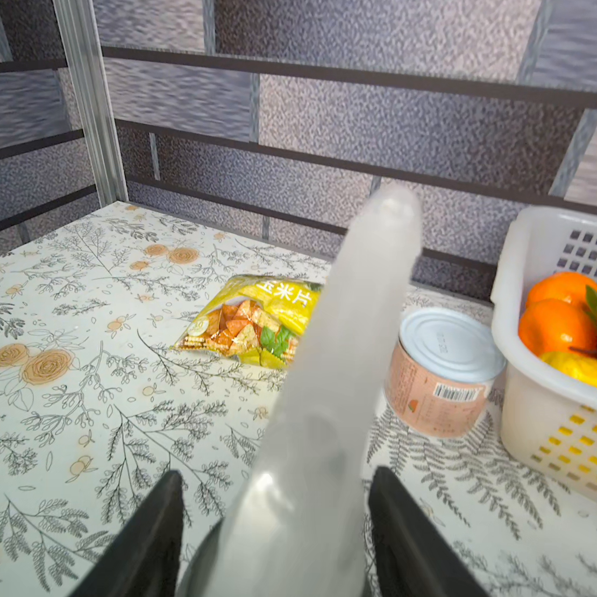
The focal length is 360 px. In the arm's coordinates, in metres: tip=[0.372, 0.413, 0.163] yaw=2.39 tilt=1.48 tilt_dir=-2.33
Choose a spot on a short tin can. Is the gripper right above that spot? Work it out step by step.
Short tin can: pixel (446, 362)
Spot straight below the gripper: (276, 489)
Offset right in the picture: about 0.124 m
Offset up in the picture: about 0.137 m
Picture right, in the arm's axes = (cos(yaw), sin(yaw)) = (cos(2.39), sin(2.39)) = (-0.731, 0.683)
Picture up, in the arm's axes = (-sin(yaw), cos(yaw)) = (-0.683, -0.731)
Move = offset right * picture right + offset up * picture up = 0.124 * (-0.731, 0.683) + 0.137 * (-0.683, -0.731) = (-0.184, -0.015) m
Target = tip + move = (0.372, 0.413) + (-0.184, -0.015) = (0.188, 0.398) m
Distance to move = sqrt((-0.184)^2 + (-0.015)^2) = 0.185 m
Lined up (within 0.02 m)? 0.185 >= 0.02, so no
